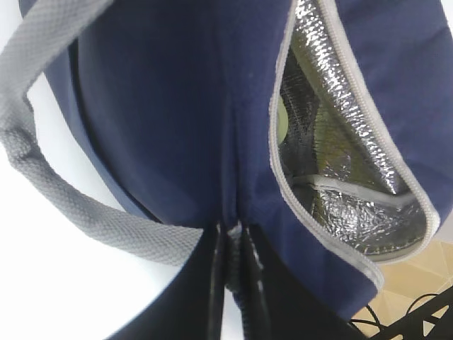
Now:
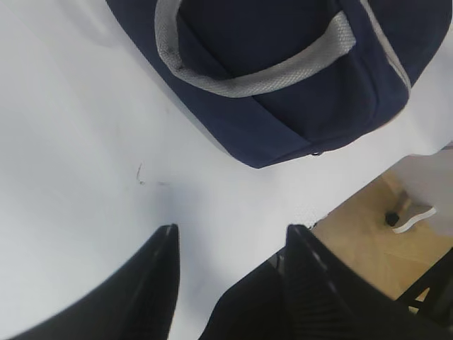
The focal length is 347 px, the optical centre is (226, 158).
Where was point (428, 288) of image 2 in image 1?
[446, 306]
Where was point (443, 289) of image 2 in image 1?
out of view
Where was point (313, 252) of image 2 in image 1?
on the gripper
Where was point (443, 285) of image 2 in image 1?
out of view
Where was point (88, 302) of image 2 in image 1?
on the gripper
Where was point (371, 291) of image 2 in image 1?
on the gripper
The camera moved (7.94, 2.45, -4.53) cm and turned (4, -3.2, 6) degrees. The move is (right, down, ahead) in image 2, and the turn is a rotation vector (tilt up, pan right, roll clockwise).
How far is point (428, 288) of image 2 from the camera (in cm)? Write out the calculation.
In image 1: (446, 306)
Lens distortion: small
With the camera's turn undone = (446, 306) rotated by (-4, 3.2, -6) degrees = (499, 315)
Disparity in x = 499 - 428 = 71 px
Pixels from centre = 499 - 226 = 273 px
Depth = (focal length × move right - pixels from centre × move ahead) / disparity = (347 × 7.94 - 273 × (-4.53)) / 71 = (2755.18 - (-1236.69)) / 71 = 3991.87 / 71 = 56.2 cm
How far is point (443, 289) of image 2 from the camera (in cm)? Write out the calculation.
In image 1: out of view, so can't triangulate
Depth by eye ≈ 53.7 cm
